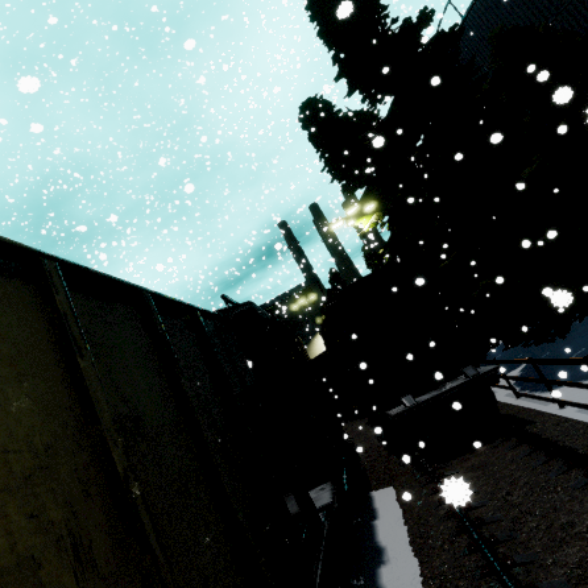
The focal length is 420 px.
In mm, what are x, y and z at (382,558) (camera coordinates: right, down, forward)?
(1444, 4434, 7298)

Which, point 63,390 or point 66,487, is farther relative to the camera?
point 63,390

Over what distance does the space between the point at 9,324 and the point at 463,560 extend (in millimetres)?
6721

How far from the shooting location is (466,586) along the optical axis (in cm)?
564

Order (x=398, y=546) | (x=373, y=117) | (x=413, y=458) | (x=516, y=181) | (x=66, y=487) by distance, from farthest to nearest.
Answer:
(x=373, y=117)
(x=516, y=181)
(x=413, y=458)
(x=398, y=546)
(x=66, y=487)

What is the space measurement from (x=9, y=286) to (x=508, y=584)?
227 inches

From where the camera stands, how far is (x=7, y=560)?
1254 millimetres

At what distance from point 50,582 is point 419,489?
961cm

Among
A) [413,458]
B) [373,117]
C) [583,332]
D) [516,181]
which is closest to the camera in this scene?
[413,458]

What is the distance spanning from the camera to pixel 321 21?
17.2 metres

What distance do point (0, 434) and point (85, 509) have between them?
495 millimetres

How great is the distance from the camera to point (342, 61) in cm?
1694

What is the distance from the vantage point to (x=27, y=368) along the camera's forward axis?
1741 millimetres

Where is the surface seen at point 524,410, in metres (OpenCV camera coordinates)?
(6.18, 3.19, 12.40)

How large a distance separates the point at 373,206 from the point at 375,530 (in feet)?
54.0

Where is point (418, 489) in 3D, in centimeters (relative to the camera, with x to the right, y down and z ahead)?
(268, 432, 971)

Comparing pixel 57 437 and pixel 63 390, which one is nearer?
pixel 57 437

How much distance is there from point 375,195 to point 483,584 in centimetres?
1803

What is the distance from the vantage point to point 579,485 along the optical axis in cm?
687

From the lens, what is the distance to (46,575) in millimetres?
1366

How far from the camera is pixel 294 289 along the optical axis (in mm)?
59987

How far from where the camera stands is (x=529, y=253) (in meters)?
13.7

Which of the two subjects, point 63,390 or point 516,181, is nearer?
point 63,390
